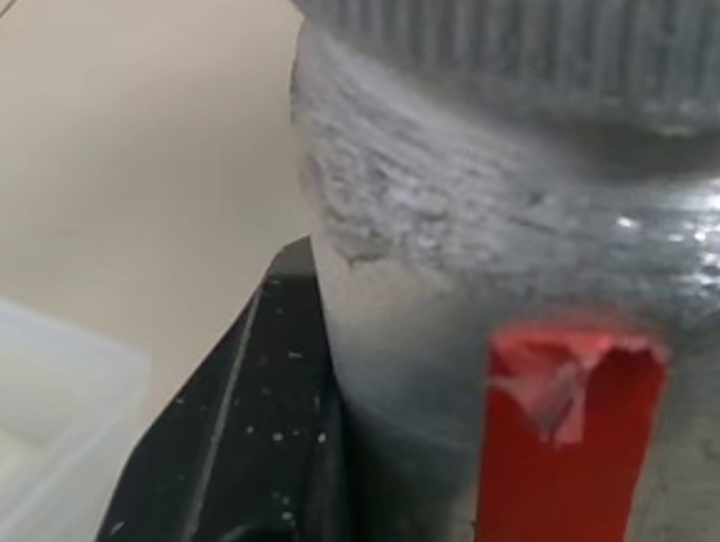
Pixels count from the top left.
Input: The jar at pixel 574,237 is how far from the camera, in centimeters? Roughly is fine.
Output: About 5 cm.
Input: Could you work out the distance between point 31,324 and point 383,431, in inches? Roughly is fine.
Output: About 8 in.
